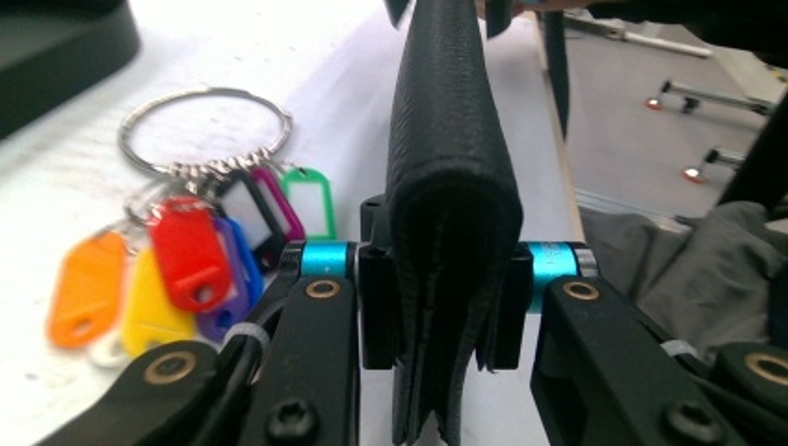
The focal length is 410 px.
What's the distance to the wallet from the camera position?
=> 5.9cm.
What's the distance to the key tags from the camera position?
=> 14.3cm.
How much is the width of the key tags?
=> 2.3cm.
